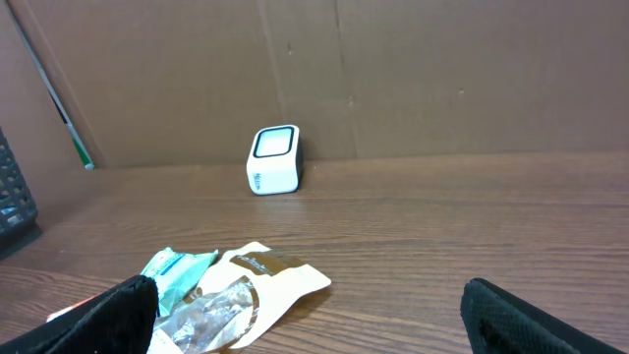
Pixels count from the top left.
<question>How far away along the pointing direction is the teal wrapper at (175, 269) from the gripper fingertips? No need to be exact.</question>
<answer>9 in</answer>
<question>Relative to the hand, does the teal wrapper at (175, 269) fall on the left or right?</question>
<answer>left</answer>
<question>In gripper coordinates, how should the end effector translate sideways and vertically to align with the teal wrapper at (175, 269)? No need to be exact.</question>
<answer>left: 6 in, then down: 7 in</answer>
